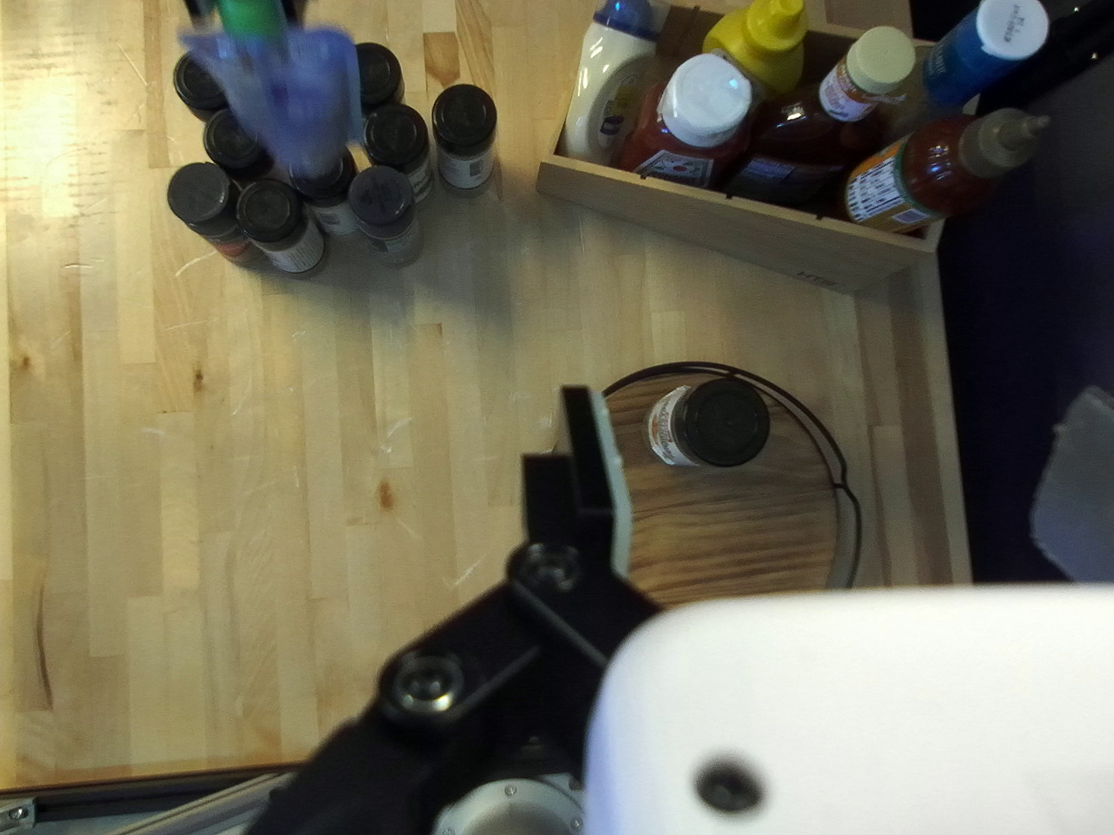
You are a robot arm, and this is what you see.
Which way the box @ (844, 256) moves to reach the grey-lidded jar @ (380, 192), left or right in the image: left.
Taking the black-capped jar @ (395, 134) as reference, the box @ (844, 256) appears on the right side in the photo.
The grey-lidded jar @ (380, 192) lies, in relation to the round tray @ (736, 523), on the left side of it in the image.
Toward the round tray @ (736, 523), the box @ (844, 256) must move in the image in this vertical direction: down.
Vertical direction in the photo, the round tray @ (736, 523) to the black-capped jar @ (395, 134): up.
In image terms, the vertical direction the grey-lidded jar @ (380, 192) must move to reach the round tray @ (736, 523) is down.
